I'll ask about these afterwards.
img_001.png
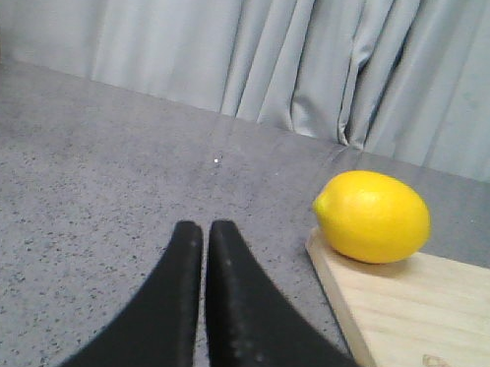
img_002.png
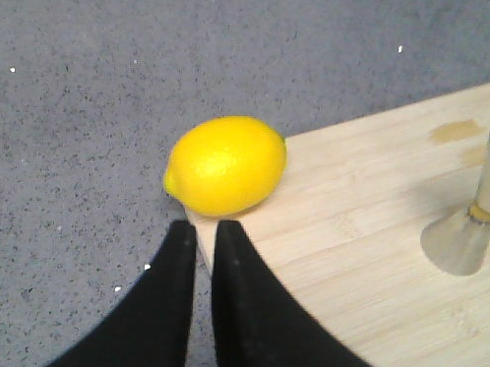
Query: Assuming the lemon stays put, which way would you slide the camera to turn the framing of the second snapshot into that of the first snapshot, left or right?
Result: left
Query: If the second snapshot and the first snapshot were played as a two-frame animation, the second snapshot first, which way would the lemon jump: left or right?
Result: right
